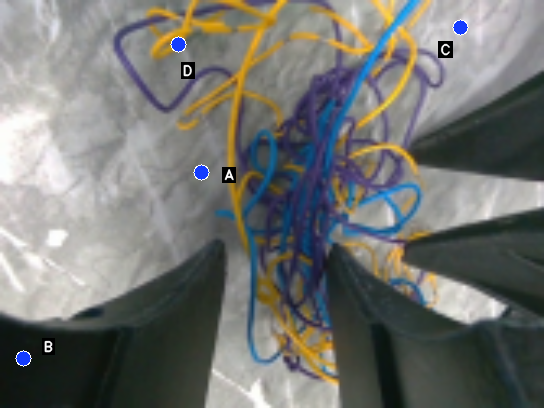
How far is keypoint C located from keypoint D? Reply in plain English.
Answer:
Keypoint D lies at a distance from keypoint C of about 13.7 centimeters.
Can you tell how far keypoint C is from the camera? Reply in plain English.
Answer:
The scene depth at keypoint C is 17.6 centimeters.
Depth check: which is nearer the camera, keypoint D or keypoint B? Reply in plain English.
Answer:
Comparing how far keypoint D and keypoint B are from the camera, the nearer is keypoint B.
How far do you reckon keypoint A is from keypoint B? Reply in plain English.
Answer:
The distance of keypoint A from keypoint B is about 10.9 centimeters.
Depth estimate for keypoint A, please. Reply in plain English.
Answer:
The depth of keypoint A is 14.8 centimeters.
